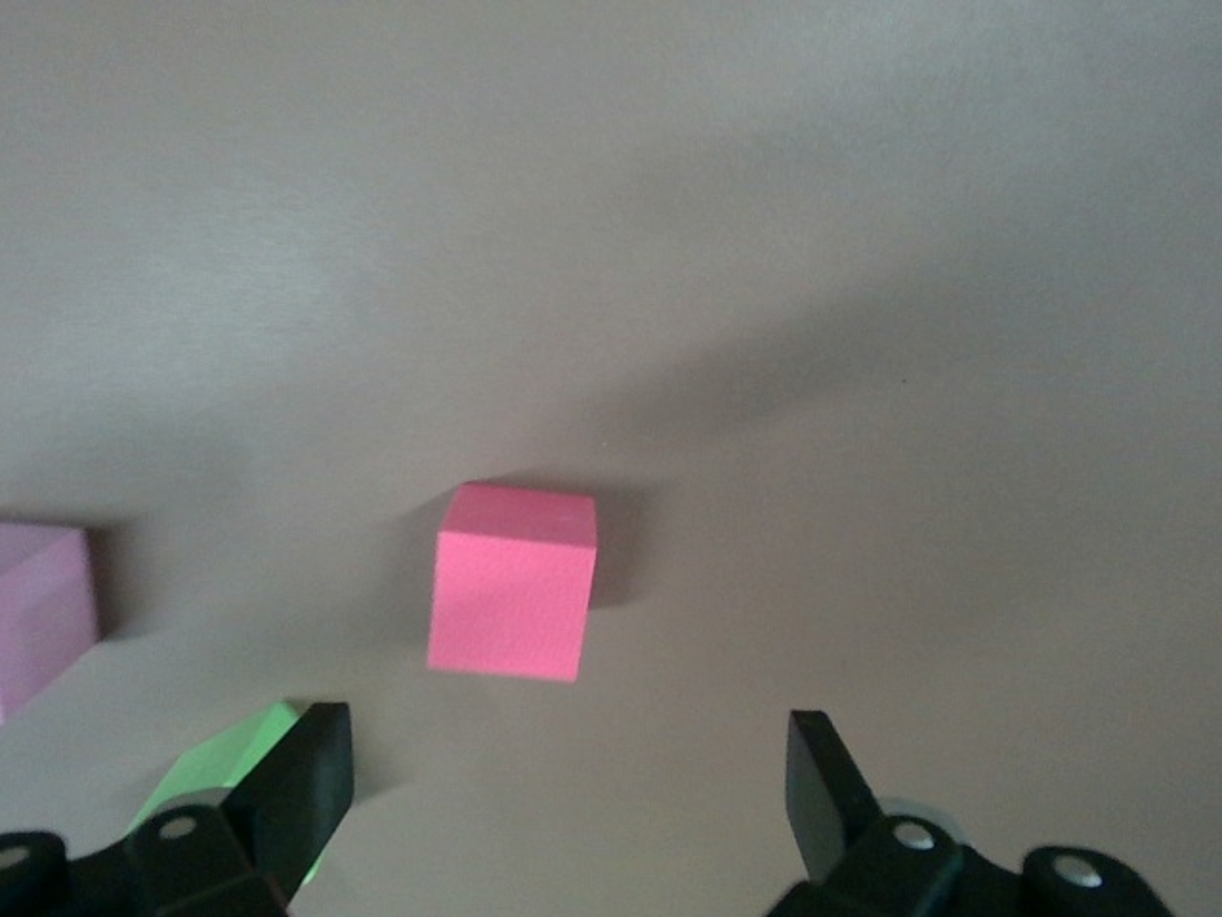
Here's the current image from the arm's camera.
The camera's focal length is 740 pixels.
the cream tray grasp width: Cream tray not visible.
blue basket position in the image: No blue basket visible.
